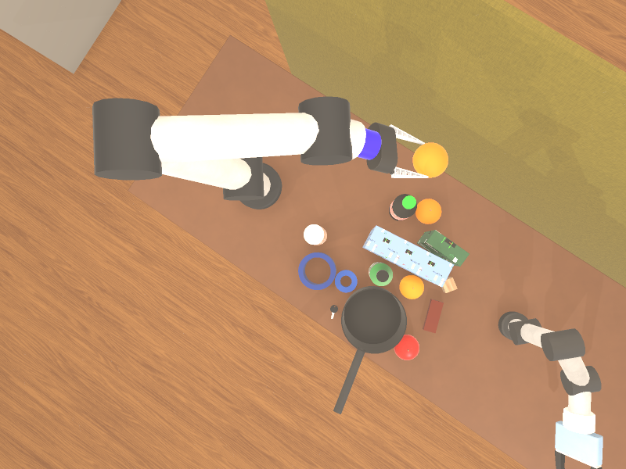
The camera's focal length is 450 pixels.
depth from camera for the box @ (408, 255)
(Unit: cm) -> around 99 centimeters
Who is nearer to the camera, the spot at (509, 325) or the spot at (214, 130)? -> the spot at (214, 130)
Which is at a greater distance from the camera, the cube @ (449, 285) or the spot at (32, 324)? -> the spot at (32, 324)
What distance separates the box @ (408, 255) from the spot at (61, 378)? (Unit: cm) -> around 187 centimeters
Camera distance of the spot at (339, 288)? (Unit: cm) -> around 126 centimeters
